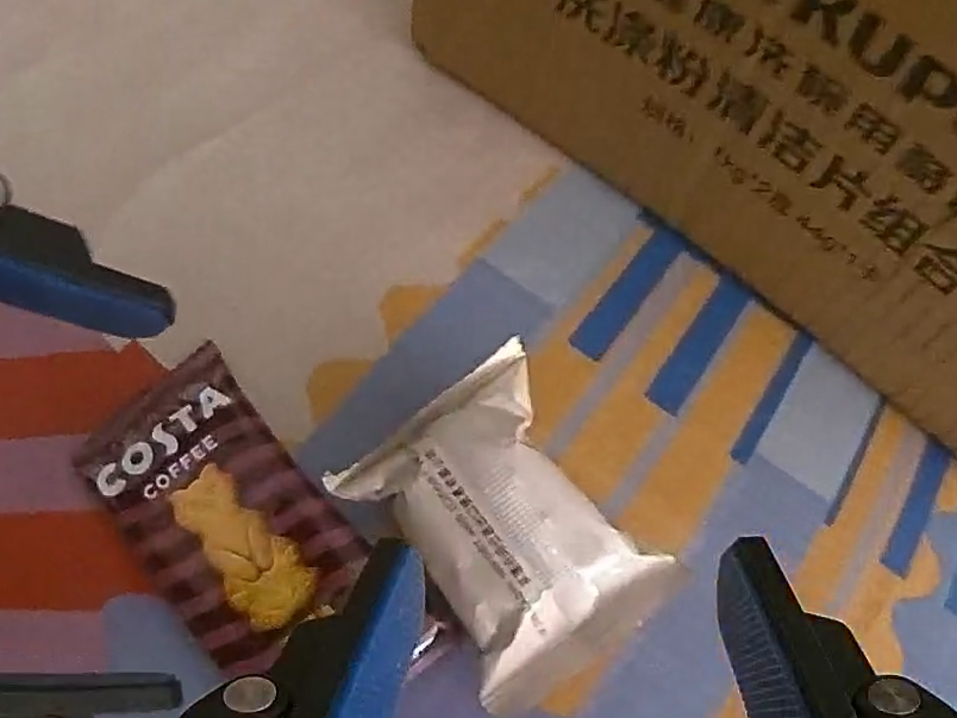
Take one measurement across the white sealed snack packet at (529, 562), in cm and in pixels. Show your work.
Actual span ~ 6.4 cm
Edges: (418, 408), (600, 659)
Apparent span = sqrt((600 - 418)**2 + (659 - 408)**2) = 310 px
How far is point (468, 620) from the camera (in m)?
0.138
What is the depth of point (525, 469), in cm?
14.1
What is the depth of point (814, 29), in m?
0.132
